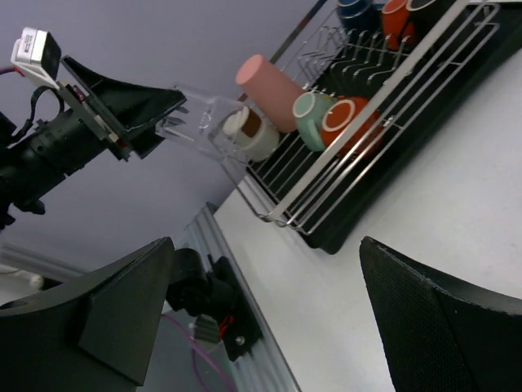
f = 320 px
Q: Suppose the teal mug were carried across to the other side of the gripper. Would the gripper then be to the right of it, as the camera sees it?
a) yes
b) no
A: a
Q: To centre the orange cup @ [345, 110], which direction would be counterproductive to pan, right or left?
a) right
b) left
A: b
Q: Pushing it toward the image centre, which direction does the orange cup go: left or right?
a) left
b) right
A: a
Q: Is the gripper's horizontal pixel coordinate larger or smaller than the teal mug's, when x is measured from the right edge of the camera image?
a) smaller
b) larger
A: b
